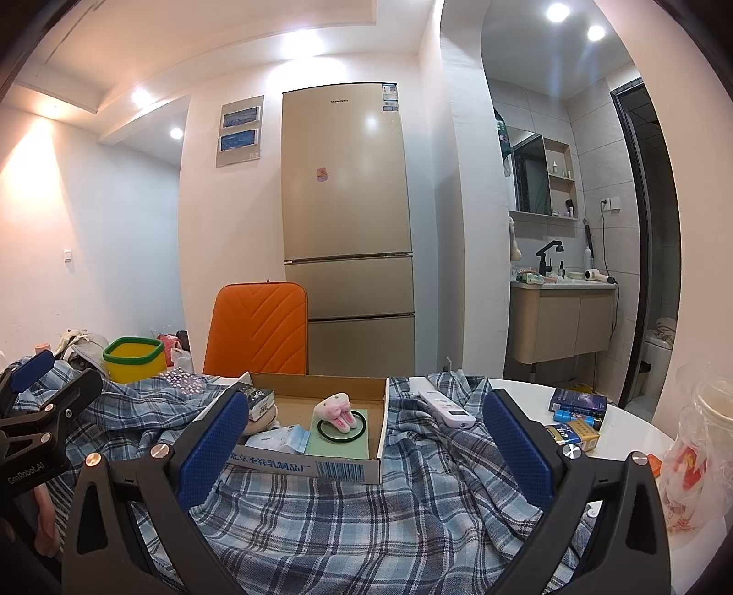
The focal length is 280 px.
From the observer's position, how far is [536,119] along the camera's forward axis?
55.87 inches

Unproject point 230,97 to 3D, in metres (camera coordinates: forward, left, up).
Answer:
(1.374, 0.949, 1.471)

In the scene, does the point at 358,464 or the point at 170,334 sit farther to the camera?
the point at 170,334

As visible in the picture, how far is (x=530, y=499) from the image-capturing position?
2.39 inches

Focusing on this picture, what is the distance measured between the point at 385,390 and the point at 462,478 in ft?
0.63

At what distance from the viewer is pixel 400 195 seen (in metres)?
1.06

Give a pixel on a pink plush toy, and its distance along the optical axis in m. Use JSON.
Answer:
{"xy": [337, 412], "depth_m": 0.303}

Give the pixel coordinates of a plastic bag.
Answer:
(697, 453)

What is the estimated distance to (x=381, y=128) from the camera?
1.00 metres

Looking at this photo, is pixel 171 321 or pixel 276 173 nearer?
pixel 276 173

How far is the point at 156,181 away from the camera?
7.948 ft

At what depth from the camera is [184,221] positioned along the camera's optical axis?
1532 millimetres

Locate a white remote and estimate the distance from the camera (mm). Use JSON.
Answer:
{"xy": [447, 408], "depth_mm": 346}

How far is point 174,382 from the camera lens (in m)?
0.42

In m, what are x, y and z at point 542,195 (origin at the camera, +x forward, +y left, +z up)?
(1.470, -1.149, 0.742)

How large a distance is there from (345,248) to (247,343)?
0.55 m

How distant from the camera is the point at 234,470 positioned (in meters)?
0.26

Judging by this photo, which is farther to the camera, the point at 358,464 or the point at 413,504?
the point at 358,464

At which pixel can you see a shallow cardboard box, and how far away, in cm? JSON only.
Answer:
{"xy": [316, 467], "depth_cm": 25.2}

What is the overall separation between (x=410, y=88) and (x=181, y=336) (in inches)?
123.01

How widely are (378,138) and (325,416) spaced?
1.09 meters
